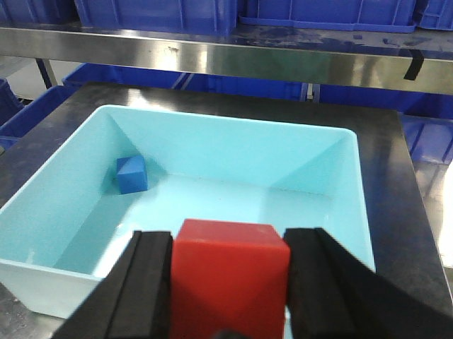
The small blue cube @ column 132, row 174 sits 44.6 centimeters from the camera.
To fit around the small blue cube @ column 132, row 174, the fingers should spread 3.7 centimeters.
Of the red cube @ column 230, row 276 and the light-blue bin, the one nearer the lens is the red cube.
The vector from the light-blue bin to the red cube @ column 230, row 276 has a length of 33.7 centimeters.
